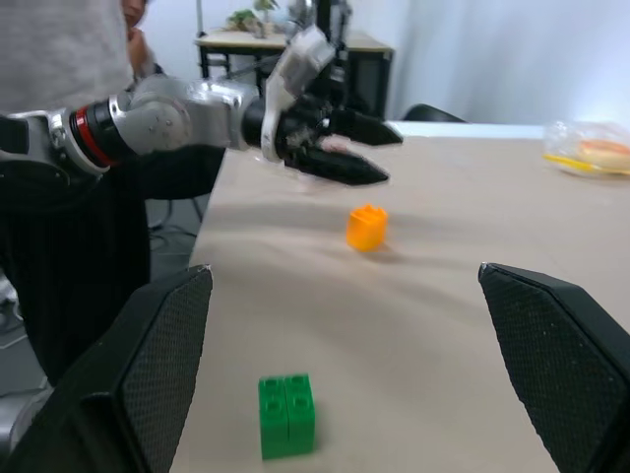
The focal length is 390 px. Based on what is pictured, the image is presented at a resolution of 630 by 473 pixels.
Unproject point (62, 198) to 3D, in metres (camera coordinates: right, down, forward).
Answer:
(-0.241, -0.035, 0.375)

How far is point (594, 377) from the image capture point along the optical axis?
6.2 centimetres

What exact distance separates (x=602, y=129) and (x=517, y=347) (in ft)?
2.513

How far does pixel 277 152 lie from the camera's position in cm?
33.5

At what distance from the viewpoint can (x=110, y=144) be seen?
344mm

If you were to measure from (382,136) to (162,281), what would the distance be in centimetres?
32.3

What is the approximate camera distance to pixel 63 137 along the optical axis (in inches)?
13.29

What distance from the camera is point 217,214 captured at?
18.09 inches

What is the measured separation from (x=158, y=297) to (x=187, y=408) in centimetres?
2.5

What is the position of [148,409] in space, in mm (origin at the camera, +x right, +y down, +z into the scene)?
(-26, 28, 63)

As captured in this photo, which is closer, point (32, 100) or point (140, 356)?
point (140, 356)

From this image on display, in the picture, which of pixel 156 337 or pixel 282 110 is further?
pixel 282 110

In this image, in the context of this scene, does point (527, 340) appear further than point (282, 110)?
No

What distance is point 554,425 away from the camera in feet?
0.236

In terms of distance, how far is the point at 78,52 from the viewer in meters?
0.554

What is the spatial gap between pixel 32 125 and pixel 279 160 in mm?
212

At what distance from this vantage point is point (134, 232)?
82.1 cm

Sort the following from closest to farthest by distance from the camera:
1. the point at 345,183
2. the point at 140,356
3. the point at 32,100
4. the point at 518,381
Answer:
the point at 140,356 → the point at 518,381 → the point at 345,183 → the point at 32,100

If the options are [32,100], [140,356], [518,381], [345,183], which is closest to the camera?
[140,356]

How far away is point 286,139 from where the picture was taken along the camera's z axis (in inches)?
12.90

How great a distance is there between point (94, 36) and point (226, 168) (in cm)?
28.0

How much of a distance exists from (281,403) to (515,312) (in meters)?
0.157

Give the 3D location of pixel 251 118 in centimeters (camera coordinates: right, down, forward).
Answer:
(-5.2, -10.3, 34.4)
